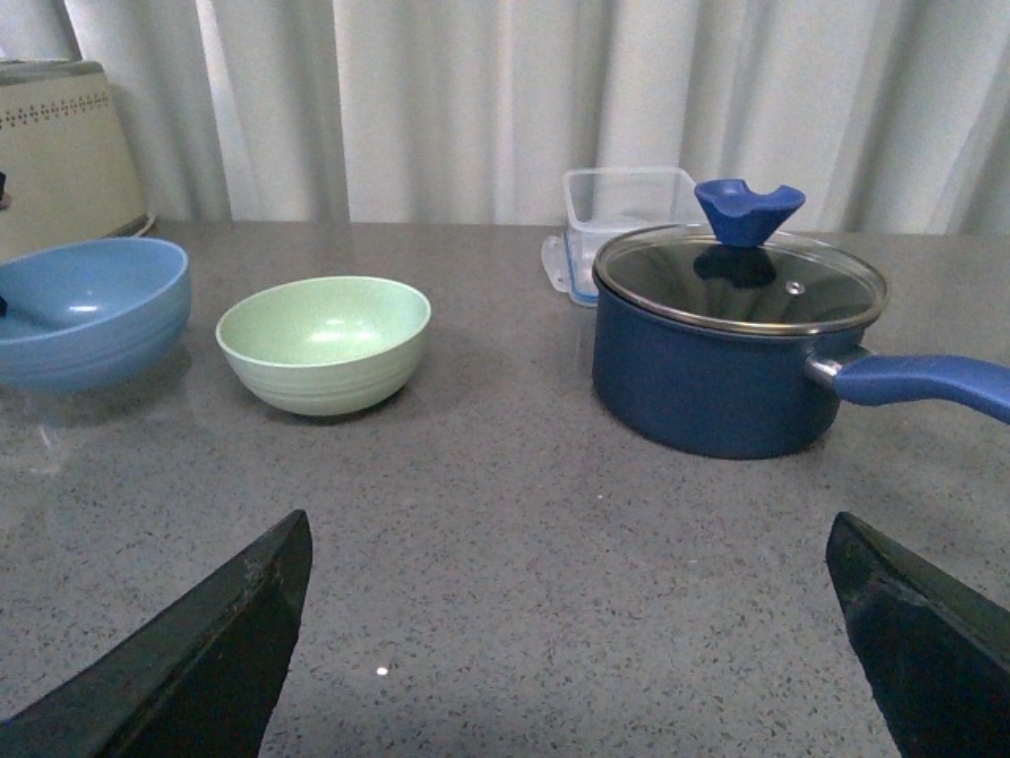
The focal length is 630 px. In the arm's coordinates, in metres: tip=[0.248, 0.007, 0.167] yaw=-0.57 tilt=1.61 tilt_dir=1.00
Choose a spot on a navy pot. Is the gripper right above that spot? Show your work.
Navy pot: pixel (718, 371)
Where the gripper would land: below the image
Offset right in the image ≈ 0.102 m
Offset up in the image ≈ 0.220 m
Image right, in the arm's axes = (cos(yaw), sin(yaw)) = (cos(-0.57), sin(-0.57)) = (0.842, -0.540)
Image up, in the arm's axes = (-sin(yaw), cos(yaw)) = (0.540, 0.842)
Move = offset right × image right + offset up × image up = 0.102 × (0.842, -0.540) + 0.220 × (0.540, 0.842) = (0.205, 0.130) m
Goal = tip + move = (0.248, 0.007) + (0.205, 0.130) = (0.453, 0.137) m
Distance to move = √(0.205² + 0.130²) = 0.243 m
Lined up (within 0.02 m)? 0.243 ≥ 0.02, so no
